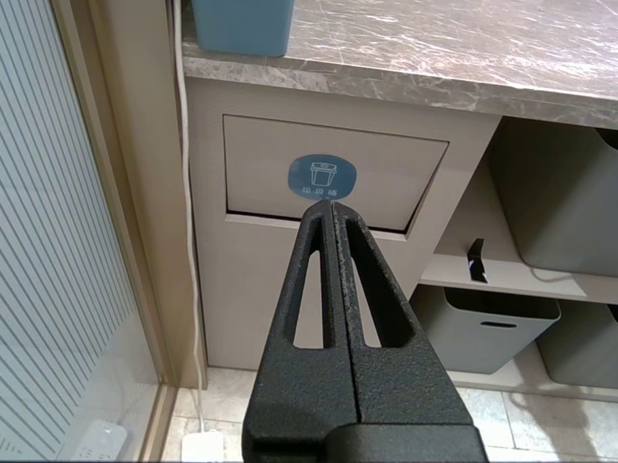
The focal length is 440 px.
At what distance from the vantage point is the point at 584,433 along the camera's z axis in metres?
1.19

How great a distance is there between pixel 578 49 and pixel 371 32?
0.29m

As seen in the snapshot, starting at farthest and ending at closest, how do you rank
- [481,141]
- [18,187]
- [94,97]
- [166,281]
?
[166,281] → [481,141] → [94,97] → [18,187]

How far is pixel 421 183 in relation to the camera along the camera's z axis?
681 millimetres

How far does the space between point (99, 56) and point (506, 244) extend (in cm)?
84.5

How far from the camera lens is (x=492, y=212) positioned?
102.6cm

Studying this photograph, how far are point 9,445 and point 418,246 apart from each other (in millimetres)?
630

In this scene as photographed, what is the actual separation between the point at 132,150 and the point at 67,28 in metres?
0.19

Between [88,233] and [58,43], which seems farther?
[88,233]

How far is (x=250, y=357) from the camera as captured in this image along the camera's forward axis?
1.13m

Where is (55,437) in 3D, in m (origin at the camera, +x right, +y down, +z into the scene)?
(-0.302, 0.246, 0.511)

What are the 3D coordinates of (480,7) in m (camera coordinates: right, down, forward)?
(0.258, -0.339, 0.678)

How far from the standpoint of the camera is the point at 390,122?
1.952 ft

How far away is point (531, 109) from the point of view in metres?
0.53

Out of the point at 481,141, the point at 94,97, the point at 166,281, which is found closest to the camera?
the point at 94,97

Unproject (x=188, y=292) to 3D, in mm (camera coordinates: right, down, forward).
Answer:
(-231, 115, 833)

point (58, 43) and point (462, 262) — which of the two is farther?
point (462, 262)

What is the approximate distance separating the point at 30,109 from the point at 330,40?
1.101 ft

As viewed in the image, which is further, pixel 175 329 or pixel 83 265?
pixel 175 329

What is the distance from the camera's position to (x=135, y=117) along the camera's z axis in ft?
1.77

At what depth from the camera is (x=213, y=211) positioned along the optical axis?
2.419 ft

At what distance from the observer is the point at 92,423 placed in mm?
621

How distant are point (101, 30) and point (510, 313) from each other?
105.0 centimetres
